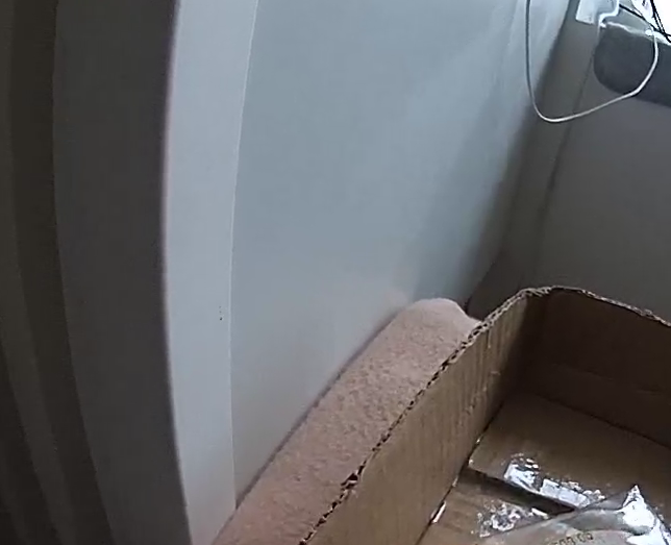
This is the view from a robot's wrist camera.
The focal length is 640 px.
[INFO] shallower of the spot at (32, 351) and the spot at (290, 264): spot at (32, 351)
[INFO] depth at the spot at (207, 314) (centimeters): 18.5
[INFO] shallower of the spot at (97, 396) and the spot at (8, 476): spot at (97, 396)
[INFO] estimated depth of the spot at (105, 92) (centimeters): 14.5
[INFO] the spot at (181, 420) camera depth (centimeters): 18.4
